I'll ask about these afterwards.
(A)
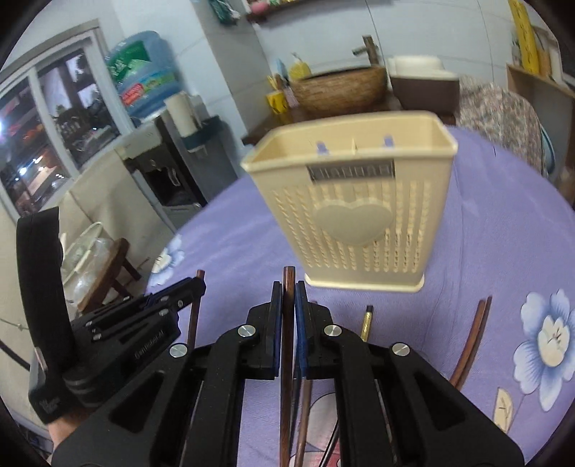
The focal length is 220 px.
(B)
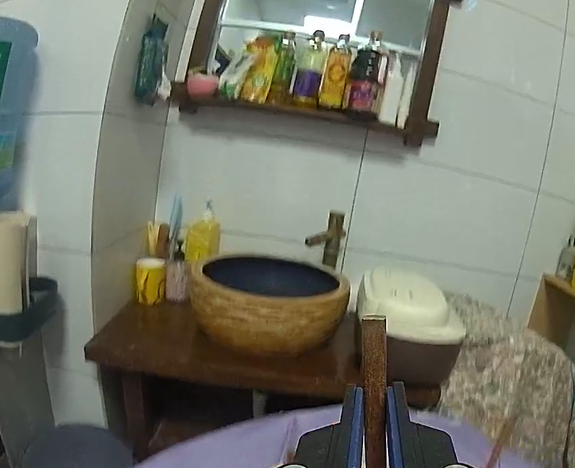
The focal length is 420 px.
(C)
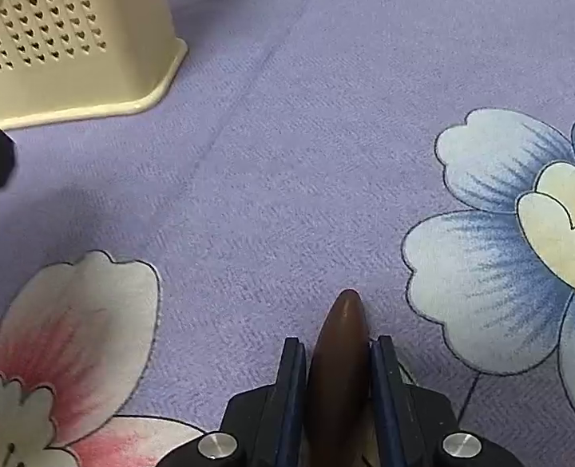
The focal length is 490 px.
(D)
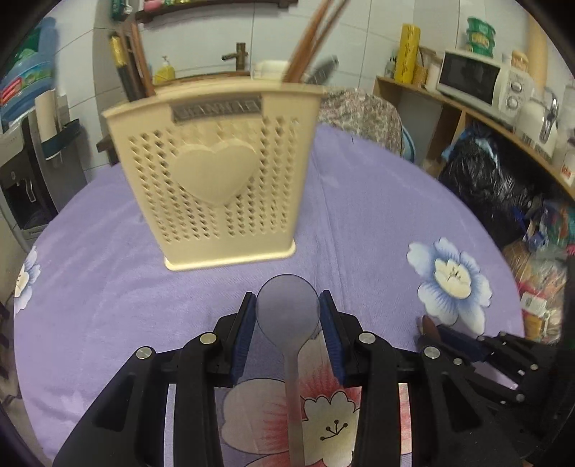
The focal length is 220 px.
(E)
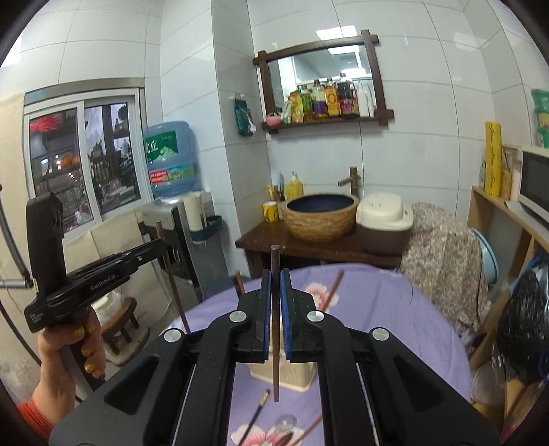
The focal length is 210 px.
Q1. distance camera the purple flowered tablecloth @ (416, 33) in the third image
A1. The camera is 22.8 cm from the purple flowered tablecloth @ (416, 33) in the third image.

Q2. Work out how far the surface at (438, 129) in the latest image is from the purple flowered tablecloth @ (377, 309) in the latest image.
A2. Just about 98.6 cm.

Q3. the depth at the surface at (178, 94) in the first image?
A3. About 59.6 cm from the camera.

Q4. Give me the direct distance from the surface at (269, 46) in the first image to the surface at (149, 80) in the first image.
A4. Close to 63.8 cm.

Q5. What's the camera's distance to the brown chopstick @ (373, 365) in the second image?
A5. Somewhere near 11.2 cm.

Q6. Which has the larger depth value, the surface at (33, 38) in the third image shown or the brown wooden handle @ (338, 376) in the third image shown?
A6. It would be the surface at (33, 38) in the third image shown.

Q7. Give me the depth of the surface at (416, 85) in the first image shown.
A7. It's 43.5 cm away.

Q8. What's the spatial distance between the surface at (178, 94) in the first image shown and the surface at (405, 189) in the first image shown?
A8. ~80.3 cm

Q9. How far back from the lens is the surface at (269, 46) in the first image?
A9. The surface at (269, 46) in the first image sits about 84.7 cm away.

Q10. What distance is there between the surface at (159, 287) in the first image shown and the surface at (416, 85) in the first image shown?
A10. About 77.0 cm apart.

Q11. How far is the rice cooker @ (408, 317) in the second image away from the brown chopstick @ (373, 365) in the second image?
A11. Straight line: 67.9 cm.

